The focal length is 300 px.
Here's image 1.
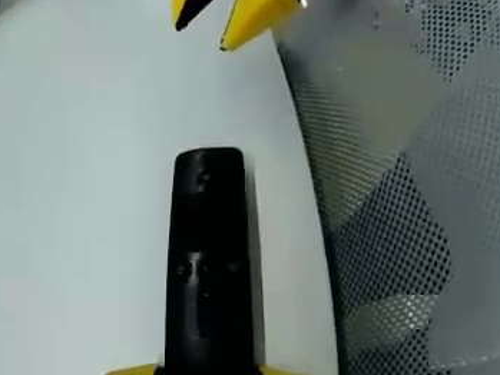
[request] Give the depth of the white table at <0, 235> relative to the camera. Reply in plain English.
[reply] The depth is 13.9 cm.
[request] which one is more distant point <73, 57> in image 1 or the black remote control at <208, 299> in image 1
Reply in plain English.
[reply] I think point <73, 57> in image 1.
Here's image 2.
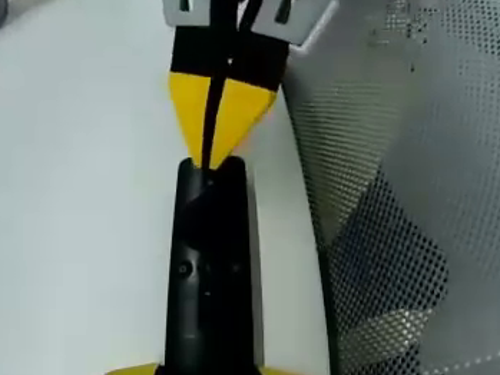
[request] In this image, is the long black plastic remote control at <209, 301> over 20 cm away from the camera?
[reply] Nope
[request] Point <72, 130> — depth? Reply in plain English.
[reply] 19.4 cm.
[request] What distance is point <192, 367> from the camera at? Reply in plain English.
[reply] I'd say 10.1 cm.
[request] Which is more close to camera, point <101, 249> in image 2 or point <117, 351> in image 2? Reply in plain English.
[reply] Point <117, 351> in image 2 is nearer.
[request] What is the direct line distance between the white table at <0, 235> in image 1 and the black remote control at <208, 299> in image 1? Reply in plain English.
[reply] Around 14.1 cm.
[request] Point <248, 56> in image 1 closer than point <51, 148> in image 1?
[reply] Nope
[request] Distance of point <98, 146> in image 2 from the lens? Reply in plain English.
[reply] Approximately 18.6 cm.
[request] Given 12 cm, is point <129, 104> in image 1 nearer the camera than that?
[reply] Nope
